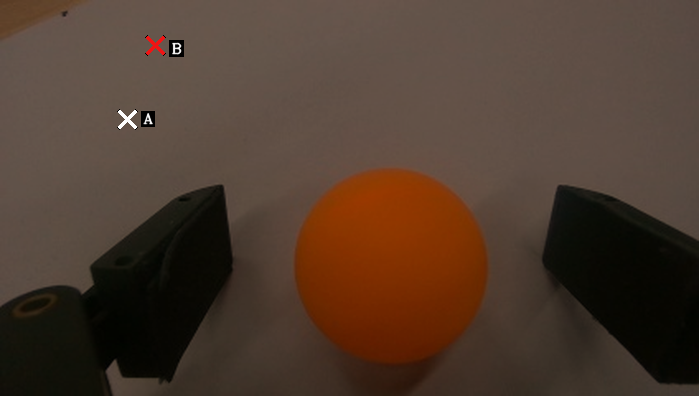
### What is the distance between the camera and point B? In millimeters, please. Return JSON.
{"answer_mm": 138}

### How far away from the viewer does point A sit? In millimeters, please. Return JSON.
{"answer_mm": 123}

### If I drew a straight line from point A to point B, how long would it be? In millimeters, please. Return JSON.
{"answer_mm": 35}

